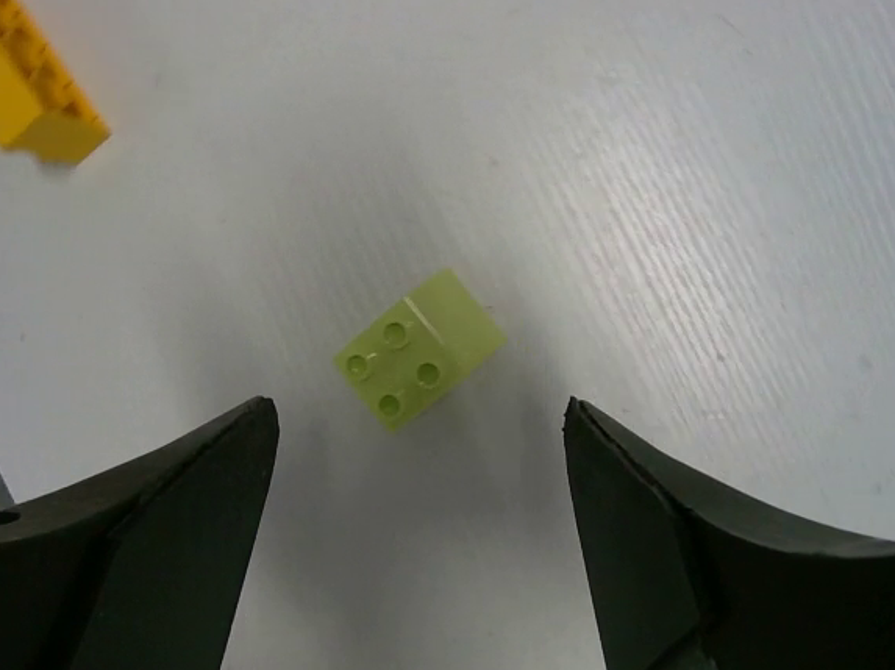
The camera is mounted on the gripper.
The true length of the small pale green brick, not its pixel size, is 5 cm.
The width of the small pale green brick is 3 cm.
